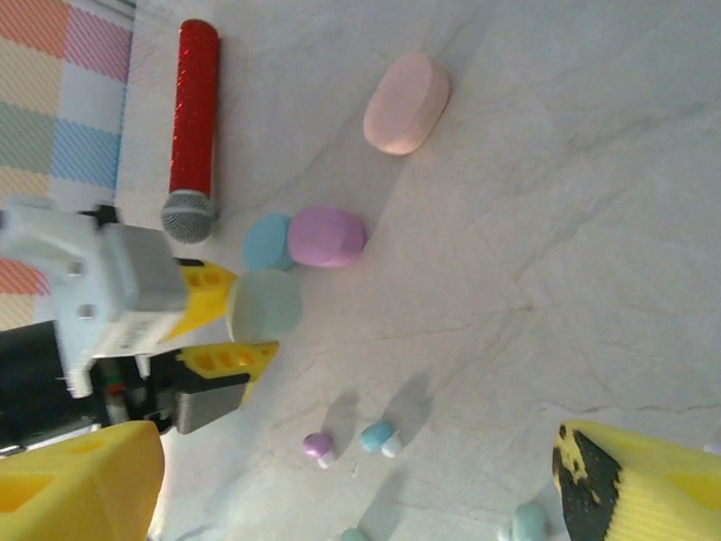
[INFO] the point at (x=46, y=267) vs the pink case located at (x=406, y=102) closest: point at (x=46, y=267)
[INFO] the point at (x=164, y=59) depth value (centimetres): 59.0
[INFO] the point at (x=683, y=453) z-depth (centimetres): 7.5
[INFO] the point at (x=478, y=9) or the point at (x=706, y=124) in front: point at (x=706, y=124)
